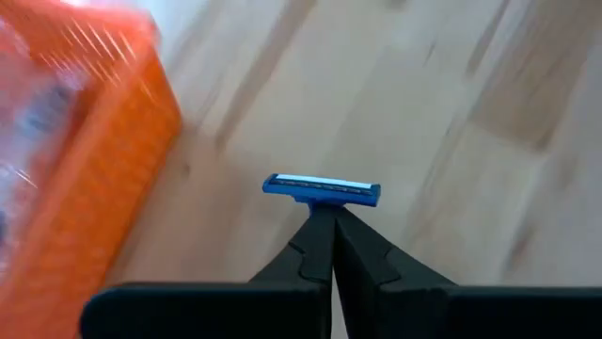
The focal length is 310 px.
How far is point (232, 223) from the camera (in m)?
0.138
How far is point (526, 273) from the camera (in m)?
0.128
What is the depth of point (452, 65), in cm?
15.5
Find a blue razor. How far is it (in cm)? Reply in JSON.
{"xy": [321, 188], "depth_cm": 9.9}
